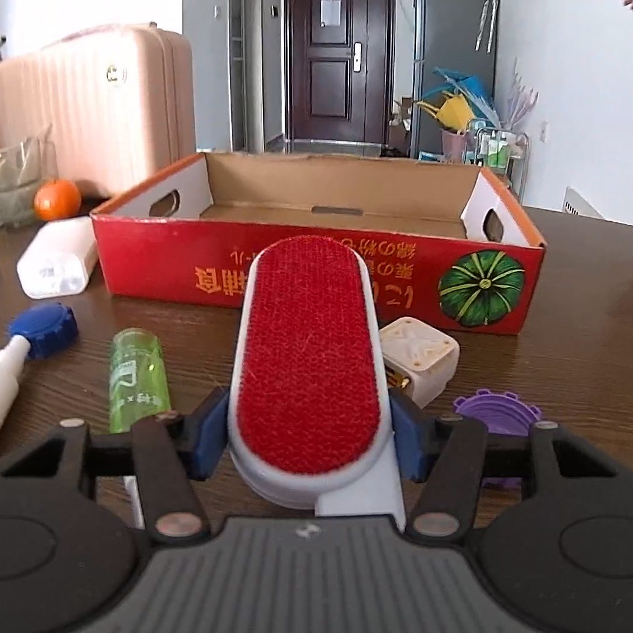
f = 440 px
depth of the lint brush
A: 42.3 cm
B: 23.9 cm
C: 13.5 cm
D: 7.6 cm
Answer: C
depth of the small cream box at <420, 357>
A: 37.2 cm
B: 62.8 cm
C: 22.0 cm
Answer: C
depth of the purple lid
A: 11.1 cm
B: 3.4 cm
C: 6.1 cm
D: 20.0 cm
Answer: D
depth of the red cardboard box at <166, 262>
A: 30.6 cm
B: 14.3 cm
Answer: A
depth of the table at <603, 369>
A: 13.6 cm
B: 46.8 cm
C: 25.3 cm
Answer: C
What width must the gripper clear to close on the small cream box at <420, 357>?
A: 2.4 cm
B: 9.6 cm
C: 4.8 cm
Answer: C
